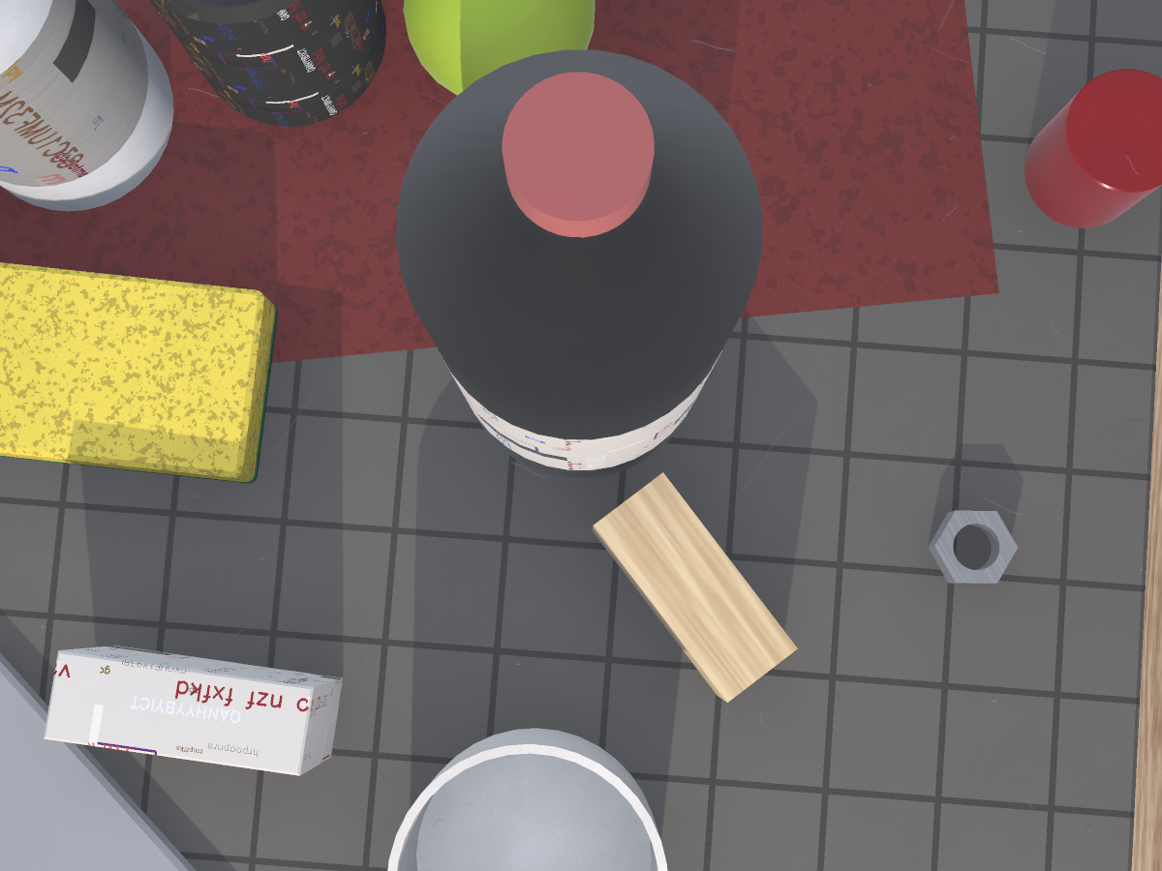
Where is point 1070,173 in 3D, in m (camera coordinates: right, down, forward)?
(0.168, -0.090, 0.625)

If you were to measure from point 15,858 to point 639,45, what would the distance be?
37.0 cm

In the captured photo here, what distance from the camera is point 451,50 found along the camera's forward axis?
626 mm

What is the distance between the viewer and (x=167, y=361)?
636 mm

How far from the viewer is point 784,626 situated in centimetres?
65.9

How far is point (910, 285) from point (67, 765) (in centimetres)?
34.9

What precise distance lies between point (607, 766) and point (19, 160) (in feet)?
0.91

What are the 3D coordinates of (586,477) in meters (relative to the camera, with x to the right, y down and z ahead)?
(0.002, 0.015, 0.661)

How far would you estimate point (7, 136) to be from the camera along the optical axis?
57.1 cm

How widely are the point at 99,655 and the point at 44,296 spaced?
133 millimetres

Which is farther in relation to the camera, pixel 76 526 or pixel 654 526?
pixel 76 526

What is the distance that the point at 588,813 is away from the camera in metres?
0.65

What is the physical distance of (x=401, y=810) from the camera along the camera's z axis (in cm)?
65.3

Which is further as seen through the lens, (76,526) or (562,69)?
(76,526)

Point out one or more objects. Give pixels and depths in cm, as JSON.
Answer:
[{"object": "bottle", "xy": [579, 254], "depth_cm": 38.3}, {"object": "nut", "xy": [996, 540], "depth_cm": 65.1}]

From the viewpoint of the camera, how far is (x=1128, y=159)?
614 mm

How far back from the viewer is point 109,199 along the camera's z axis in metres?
0.67

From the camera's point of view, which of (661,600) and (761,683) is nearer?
(661,600)
